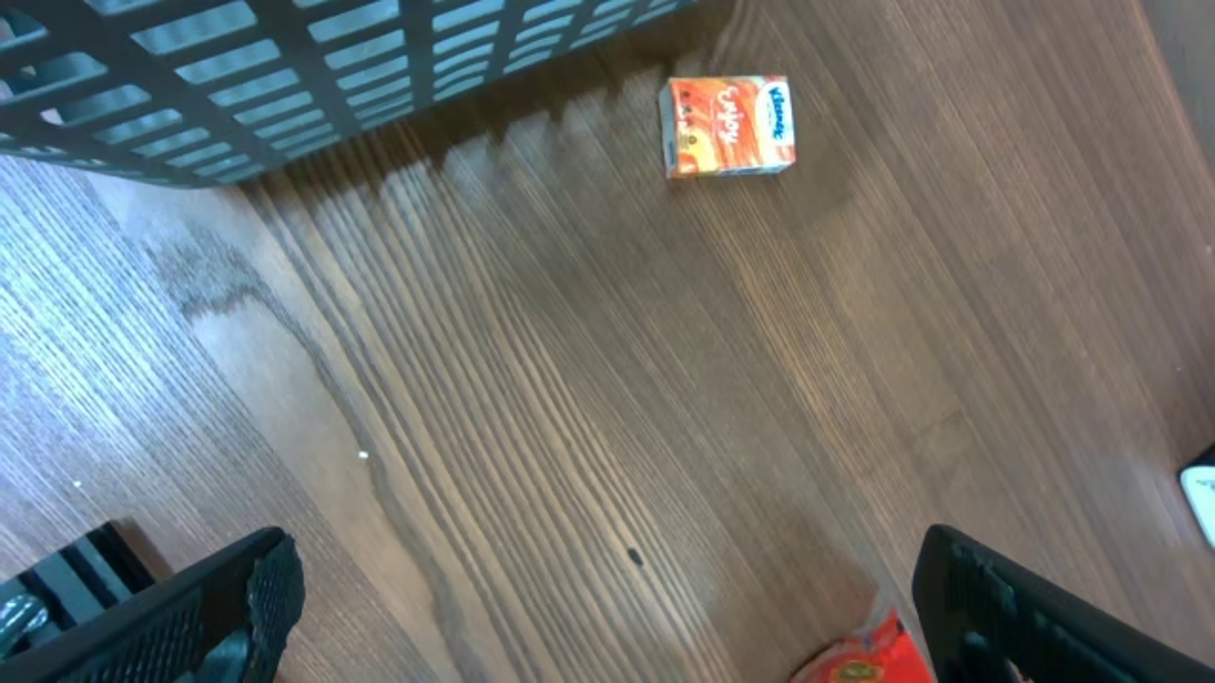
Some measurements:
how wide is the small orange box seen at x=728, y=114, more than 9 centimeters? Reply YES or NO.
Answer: NO
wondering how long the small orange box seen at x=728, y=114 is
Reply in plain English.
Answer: Estimated 7.6 centimeters.
